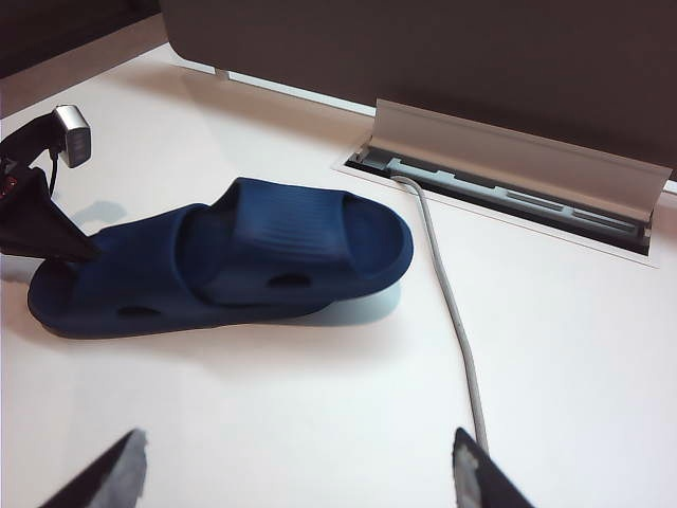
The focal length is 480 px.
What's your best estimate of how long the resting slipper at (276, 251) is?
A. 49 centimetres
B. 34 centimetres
B. 34 centimetres
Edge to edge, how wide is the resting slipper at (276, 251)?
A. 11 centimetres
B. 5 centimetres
A. 11 centimetres
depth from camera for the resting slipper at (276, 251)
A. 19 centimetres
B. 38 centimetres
B. 38 centimetres
